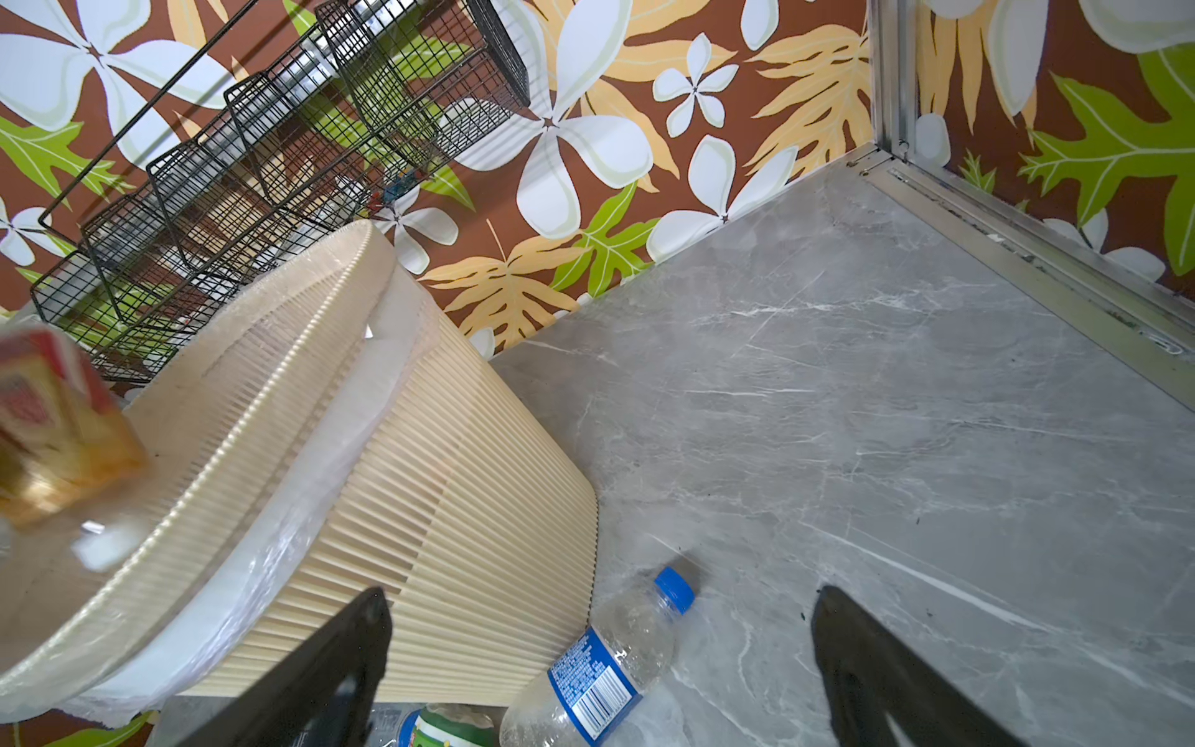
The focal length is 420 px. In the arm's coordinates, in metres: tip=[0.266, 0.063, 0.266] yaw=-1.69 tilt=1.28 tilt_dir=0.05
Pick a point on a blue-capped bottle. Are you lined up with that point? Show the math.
Blue-capped bottle: pixel (607, 667)
Going straight down, the gripper lands at: (805, 729)
Error right in the image ≈ -0.105 m
Error up in the image ≈ 0.033 m
Image right, in the arm's axes = (cos(yaw), sin(yaw)) = (cos(-1.69), sin(-1.69)) = (-0.119, -0.993)
Image up, in the arm's axes = (-sin(yaw), cos(yaw)) = (0.993, -0.119)
Move = error right · image right + error up · image up = -0.105 · (-0.119, -0.993) + 0.033 · (0.993, -0.119) = (0.045, 0.100) m
Goal = tip + move = (0.266, 0.063) + (0.045, 0.100) = (0.311, 0.163) m
Distance to move = √(0.045² + 0.100²) = 0.110 m
Lined up (within 0.02 m)? 0.110 ≥ 0.02, so no
